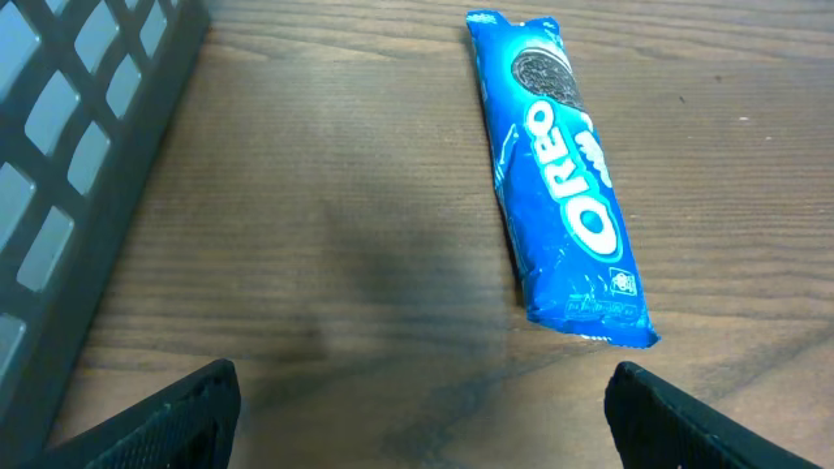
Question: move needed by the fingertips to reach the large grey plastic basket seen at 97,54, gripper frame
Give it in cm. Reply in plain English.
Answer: To get to the large grey plastic basket seen at 97,54: 11.2 cm left, 6.5 cm up and 8.8 cm forward.

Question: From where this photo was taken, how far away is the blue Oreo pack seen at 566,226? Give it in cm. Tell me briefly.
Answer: Close to 18.1 cm.

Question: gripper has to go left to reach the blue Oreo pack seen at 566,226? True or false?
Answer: false

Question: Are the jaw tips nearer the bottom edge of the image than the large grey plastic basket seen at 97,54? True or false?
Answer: True.

